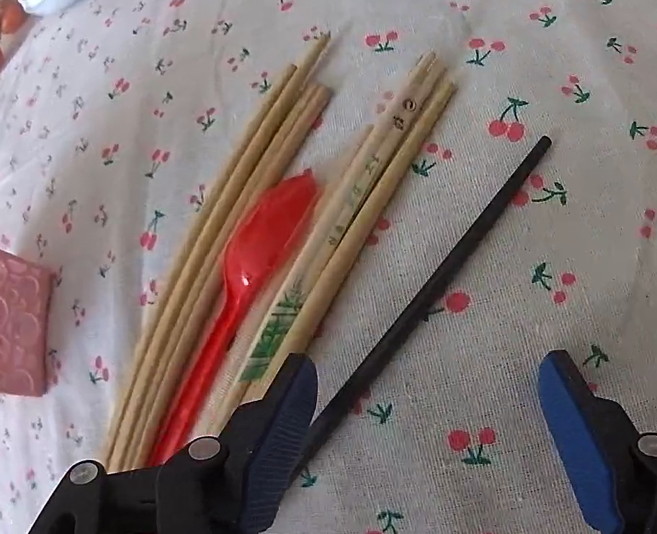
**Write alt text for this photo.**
A gripper reaches over chopsticks, a red plastic spoon and a thin black stick on a cherry-patterned cloth.

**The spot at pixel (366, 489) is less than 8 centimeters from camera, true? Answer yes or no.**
No

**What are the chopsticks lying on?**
A cherry-print cloth

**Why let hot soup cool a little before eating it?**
Letting it cool helps you avoid burning your mouth.

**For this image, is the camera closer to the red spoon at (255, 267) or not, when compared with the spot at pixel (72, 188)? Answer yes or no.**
Yes

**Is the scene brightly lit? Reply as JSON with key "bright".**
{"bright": true}

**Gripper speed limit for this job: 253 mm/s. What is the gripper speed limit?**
253 mm/s

